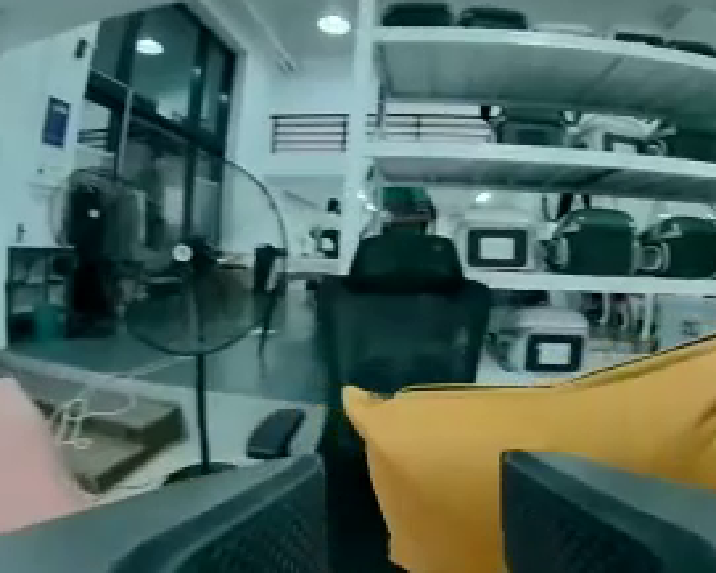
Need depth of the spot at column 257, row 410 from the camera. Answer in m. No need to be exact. About 2.17 metres
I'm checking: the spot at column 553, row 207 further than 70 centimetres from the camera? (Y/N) Y
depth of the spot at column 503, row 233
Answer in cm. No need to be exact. About 138 centimetres
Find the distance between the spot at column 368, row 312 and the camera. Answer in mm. About 1157 millimetres
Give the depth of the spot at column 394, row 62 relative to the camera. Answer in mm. About 1409 millimetres
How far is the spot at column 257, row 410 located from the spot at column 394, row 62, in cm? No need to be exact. About 186 centimetres
